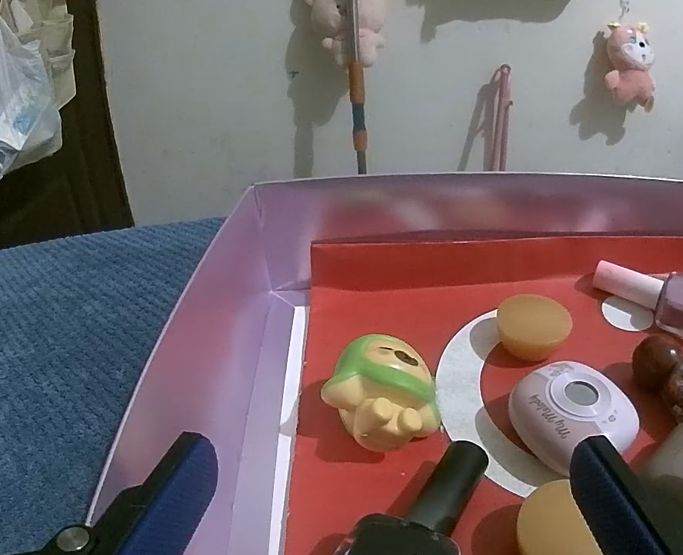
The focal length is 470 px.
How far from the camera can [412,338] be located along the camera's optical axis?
0.23 m

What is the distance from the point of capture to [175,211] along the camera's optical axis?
53.20 inches

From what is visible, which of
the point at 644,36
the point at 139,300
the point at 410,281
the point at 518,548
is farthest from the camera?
the point at 644,36

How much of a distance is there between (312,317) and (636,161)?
1376mm

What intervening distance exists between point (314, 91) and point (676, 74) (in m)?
1.06

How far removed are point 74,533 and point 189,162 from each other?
1318 mm

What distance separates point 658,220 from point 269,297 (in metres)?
0.24

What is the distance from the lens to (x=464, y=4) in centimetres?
102.8

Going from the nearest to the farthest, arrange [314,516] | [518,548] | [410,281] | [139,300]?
[518,548], [314,516], [410,281], [139,300]

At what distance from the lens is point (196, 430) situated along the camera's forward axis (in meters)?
0.15

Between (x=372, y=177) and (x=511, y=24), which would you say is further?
(x=511, y=24)

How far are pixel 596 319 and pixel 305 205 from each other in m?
0.17

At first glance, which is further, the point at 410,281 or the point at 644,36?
the point at 644,36

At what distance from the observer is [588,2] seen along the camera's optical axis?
0.99 metres

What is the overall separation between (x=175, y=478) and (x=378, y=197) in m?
0.19

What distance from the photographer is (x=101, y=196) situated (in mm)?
1173

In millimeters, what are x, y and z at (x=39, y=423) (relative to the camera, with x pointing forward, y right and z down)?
(197, -155, 70)

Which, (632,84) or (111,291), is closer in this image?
(111,291)

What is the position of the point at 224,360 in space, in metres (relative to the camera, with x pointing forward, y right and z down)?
(0.186, -0.048, 0.033)

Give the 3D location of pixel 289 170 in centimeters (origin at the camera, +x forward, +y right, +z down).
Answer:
(128.3, -14.5, -29.5)

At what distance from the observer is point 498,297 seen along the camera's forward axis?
0.25m

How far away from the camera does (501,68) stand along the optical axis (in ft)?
3.55

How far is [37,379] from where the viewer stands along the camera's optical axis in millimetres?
226
